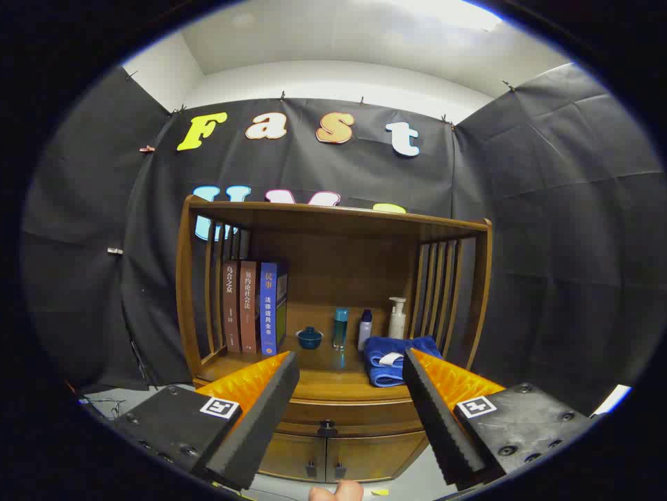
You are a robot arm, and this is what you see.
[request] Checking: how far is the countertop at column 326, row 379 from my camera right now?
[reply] Approximately 416mm
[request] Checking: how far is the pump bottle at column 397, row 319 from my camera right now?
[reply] Approximately 583mm
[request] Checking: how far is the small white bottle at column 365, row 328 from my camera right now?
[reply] Approximately 578mm
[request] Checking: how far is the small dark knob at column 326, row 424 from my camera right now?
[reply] Approximately 321mm
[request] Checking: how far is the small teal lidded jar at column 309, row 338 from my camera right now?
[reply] Approximately 565mm
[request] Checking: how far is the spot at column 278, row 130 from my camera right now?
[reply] Approximately 1046mm
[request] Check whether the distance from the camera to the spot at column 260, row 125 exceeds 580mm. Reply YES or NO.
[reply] YES
